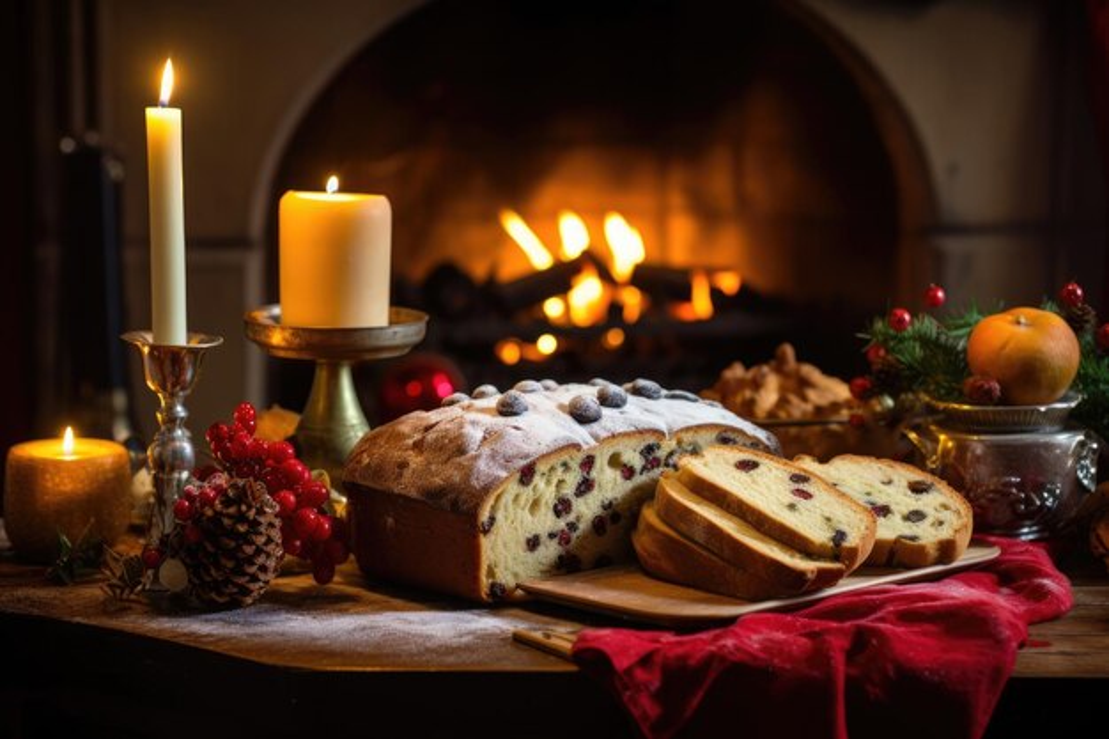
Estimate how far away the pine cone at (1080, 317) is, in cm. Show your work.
Opposite edges: (1067, 305), (1088, 334)
Physical size ≈ 2.5 cm
Apparent size = sqrt((1088 - 1067)^2 + (334 - 305)^2) = 36 px
Focal length ≈ 2470 px
Depth = focal length * physical size / apparent size = 2470 * 2.5 / 36 = 171.5 cm
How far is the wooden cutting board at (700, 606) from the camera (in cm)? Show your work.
Opposite edges: (521, 585), (997, 558)
Physical size ≈ 28.7 cm
Apparent size = sqrt((997 - 521)^2 + (585 - 558)^2) = 477 px
Depth = focal length * physical size / apparent size = 2470 * 28.7 / 477 = 148.6 cm
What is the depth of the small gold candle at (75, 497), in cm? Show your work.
Opposite edges: (3, 499), (131, 500)
Physical size ≈ 8.3 cm
Apparent size = sqrt((131 - 3)^2 + (500 - 499)^2) = 128 px
Depth = focal length * physical size / apparent size = 2470 * 8.3 / 128 = 160.2 cm
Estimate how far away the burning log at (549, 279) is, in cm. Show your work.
Opposite edges: (495, 302), (605, 264)
Physical size ≈ 13.0 cm
Apparent size = sqrt((605 - 495)^2 + (302 - 264)^2) = 116 px
Depth = focal length * physical size / apparent size = 2470 * 13.0 / 116 = 276.8 cm
